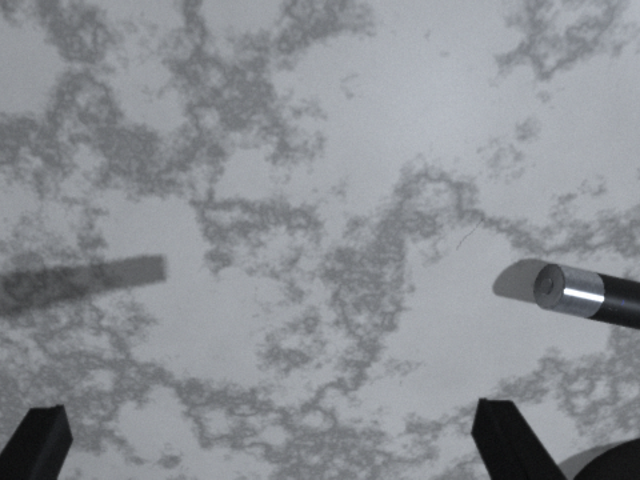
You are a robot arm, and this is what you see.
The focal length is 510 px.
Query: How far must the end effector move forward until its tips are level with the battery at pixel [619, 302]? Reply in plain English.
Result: Close to 3 inches.
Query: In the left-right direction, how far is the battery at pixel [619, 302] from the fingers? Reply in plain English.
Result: 6 inches right, roughly.
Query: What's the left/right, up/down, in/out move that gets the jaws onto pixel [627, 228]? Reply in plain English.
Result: Pixel [627, 228] is 6 inches right, 0 inches up and 4 inches forward.
